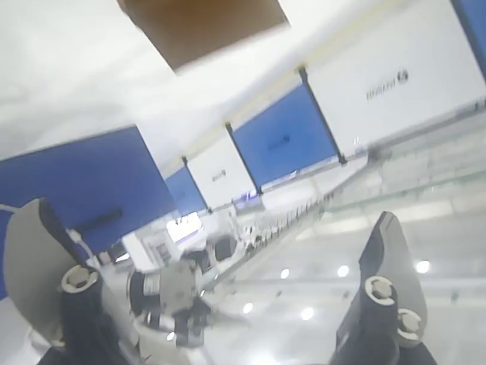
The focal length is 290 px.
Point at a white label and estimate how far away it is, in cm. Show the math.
Position in the image: (408, 72)
Edges: (372, 26), (418, 126)
Size in the image = √((418 - 372)² + (126 - 26)²) = 110 px
Real size ≈ 104.2 cm
Depth = focal length × real size / size in the image = 290 × 104.2 / 110 = 274.7 cm
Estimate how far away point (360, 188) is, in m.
5.48
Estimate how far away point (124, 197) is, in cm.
61.9
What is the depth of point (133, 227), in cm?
63.4
